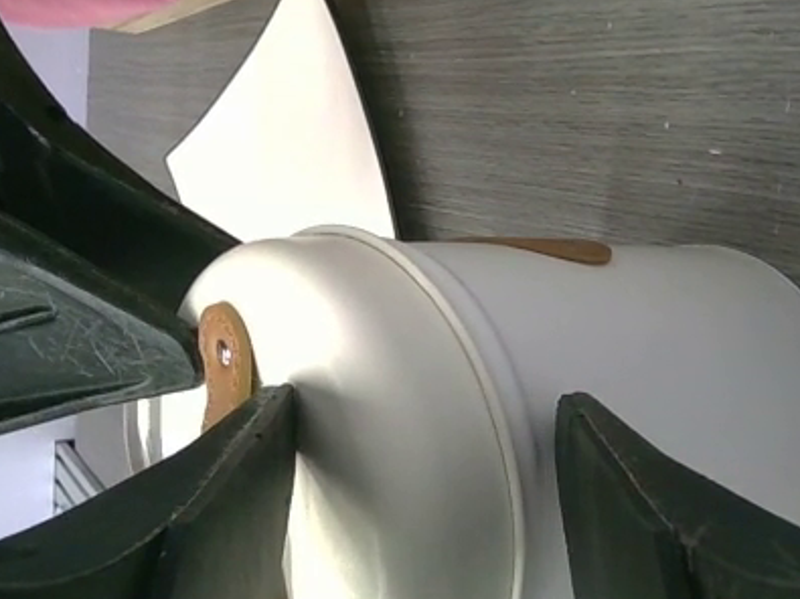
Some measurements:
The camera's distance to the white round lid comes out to 5.2 inches.
